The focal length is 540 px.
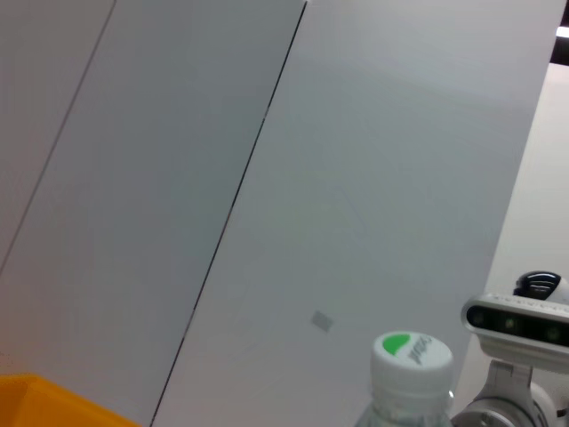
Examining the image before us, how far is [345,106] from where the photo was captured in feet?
2.83

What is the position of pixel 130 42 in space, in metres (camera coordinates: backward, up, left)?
(-0.547, 0.174, 0.149)

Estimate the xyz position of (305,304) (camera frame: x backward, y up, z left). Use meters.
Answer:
(-0.819, -0.134, -0.040)

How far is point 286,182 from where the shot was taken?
33.87 inches

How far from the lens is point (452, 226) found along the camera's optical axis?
79.4 centimetres

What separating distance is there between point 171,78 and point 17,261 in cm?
26.4

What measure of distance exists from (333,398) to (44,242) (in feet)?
1.53

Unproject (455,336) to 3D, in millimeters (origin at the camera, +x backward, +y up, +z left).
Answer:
(-764, -169, -247)

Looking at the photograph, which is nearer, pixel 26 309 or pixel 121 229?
pixel 26 309

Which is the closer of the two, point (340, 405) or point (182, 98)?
point (182, 98)

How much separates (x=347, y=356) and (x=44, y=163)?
50.0 centimetres

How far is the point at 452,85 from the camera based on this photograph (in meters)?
0.83

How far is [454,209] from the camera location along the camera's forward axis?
798 millimetres

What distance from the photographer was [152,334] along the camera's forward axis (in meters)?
0.76

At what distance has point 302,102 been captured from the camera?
0.88 meters

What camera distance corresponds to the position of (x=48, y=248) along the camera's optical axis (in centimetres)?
52.4

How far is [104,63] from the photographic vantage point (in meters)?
0.52

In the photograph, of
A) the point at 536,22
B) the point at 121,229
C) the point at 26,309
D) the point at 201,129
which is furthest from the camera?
the point at 536,22

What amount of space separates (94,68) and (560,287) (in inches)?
73.84

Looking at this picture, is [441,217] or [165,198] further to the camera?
[441,217]

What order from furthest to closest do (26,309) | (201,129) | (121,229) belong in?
(201,129) → (121,229) → (26,309)

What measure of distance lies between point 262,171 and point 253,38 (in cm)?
20.4

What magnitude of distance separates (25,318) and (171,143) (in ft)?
0.84
